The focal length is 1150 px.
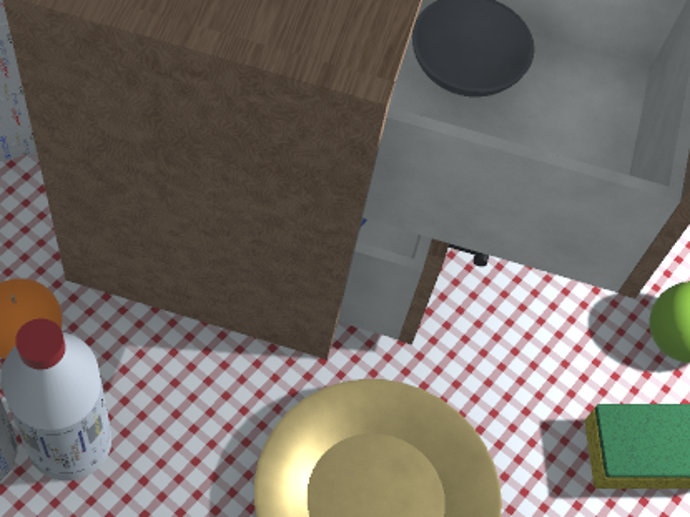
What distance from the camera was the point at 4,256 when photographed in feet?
3.093

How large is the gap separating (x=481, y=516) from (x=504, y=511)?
2.8 cm

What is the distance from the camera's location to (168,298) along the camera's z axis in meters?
0.914

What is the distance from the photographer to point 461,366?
37.00 inches

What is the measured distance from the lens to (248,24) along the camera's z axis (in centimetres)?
65.5

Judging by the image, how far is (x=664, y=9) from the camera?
32.61 inches

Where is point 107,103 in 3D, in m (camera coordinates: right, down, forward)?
(-0.147, -0.095, 0.708)

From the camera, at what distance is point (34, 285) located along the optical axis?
0.874 metres

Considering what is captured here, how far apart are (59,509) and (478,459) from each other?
12.66 inches

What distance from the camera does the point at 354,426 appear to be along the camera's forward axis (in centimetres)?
89.6

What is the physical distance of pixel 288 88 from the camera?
25.50 inches

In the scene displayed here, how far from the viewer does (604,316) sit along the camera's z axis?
0.978 metres

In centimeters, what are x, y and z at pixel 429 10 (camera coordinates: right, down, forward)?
(6.1, -18.0, 84.9)

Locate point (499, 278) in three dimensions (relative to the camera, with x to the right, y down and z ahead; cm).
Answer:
(13.2, 1.7, 98.5)
